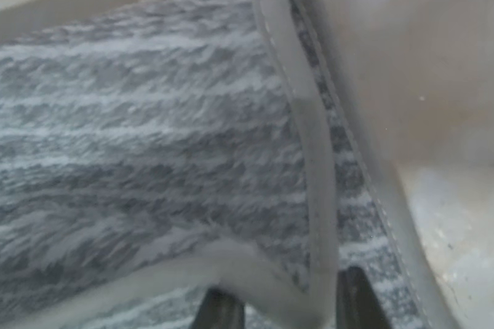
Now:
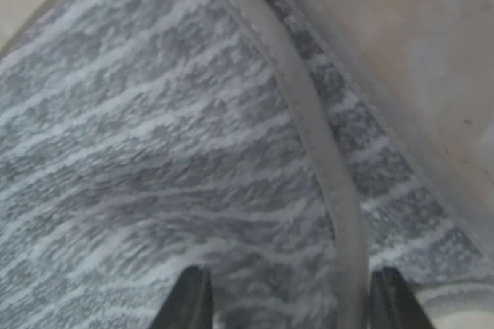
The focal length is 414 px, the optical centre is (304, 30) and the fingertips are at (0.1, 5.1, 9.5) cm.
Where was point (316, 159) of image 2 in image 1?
[316, 241]
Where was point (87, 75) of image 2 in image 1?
[109, 102]
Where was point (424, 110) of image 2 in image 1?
[420, 226]
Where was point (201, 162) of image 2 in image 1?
[198, 210]
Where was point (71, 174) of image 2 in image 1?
[46, 175]
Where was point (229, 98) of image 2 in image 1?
[251, 164]
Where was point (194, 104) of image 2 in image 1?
[211, 158]
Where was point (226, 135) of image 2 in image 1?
[234, 195]
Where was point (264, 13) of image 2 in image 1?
[315, 106]
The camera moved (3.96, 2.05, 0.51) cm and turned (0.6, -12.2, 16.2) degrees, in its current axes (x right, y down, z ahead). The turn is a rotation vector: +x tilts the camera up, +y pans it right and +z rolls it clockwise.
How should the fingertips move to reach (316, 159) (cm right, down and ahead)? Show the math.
Match in image 1: (316, 241)
Lens distortion: small
Without the rotation = (316, 241) rotated by (-0.6, 12.2, -16.2) degrees = (468, 231)
Disparity in x = 468 − 316 = 152 px
Pixels from centre = 468 − 304 = 164 px
Depth = (focal length × move right − pixels from centre × move ahead) / disparity = (414 × 3.96 − 164 × 0.51) / 152 = (1639.44 − 83.64) / 152 = 1555.8 / 152 = 10.2 cm
Right of the camera ≈ 0.3 cm
Down from the camera ≈ 3.0 cm
From the fingertips = (right, down, depth) − fingertips = (0.3, 3.0, 10.2) − (0.1, 5.1, 9.5) = (0.2, -2.1, 0.7) cm
Is that point where the fingertips would close? no
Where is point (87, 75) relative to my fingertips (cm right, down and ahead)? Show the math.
Match in image 1: (109, 102)
Lens distortion: small
Without the rotation = (109, 102) rotated by (-0.6, 12.2, -16.2) degrees = (233, 138)
Disparity in x = 233 − 87 = 146 px
Pixels from centre = 233 − 304 = -71 px
Depth = (focal length × move right − pixels from centre × move ahead) / disparity = (414 × 3.96 − (-71) × 0.51) / 146 = (1639.44 − (-36.21)) / 146 = 1675.65 / 146 = 11.5 cm
Right of the camera = (x − centre x) × depth / focal length = (87 − 304) × 11.5 / 414 = -6.0 cm
Down from the camera = (y − centre y) × depth / focal length = (75 − 30) × 11.5 / 414 = 1.2 cm
From the fingertips = (right, down, depth) − fingertips = (-6.0, 1.2, 11.5) − (0.1, 5.1, 9.5) = (-6.1, -3.9, 2.0) cm
Is that point where the fingertips would close? no
